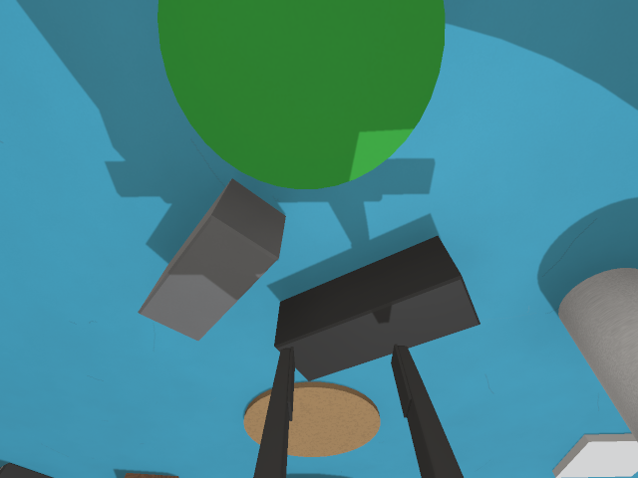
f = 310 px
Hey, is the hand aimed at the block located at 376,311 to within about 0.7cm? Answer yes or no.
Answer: No.
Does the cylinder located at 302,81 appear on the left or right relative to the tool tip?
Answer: Left.
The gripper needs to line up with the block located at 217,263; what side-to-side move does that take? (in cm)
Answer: 4.7cm left.
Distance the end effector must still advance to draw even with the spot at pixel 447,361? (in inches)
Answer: About 1.8in.
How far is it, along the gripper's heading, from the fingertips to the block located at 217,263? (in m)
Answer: About 0.014m.
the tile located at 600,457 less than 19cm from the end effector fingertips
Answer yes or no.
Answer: No.
